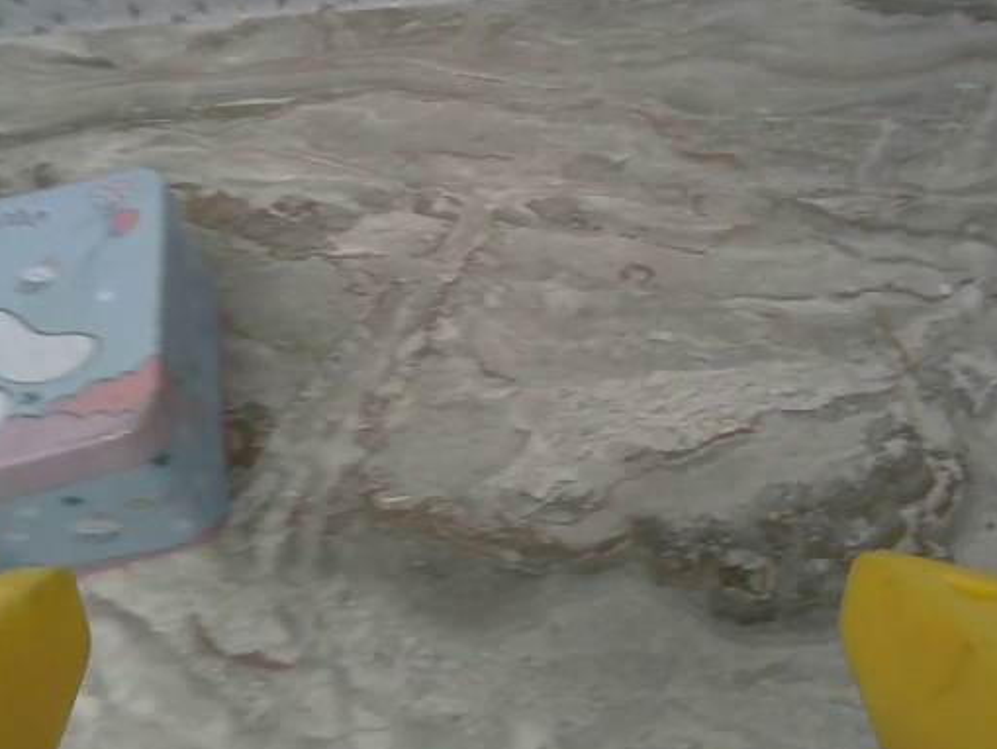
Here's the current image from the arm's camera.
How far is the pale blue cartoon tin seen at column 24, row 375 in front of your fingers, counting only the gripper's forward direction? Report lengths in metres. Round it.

0.13 m

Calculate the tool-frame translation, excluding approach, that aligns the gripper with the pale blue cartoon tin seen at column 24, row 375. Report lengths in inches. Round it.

5 in left; 2 in down

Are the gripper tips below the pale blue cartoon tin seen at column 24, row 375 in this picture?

yes

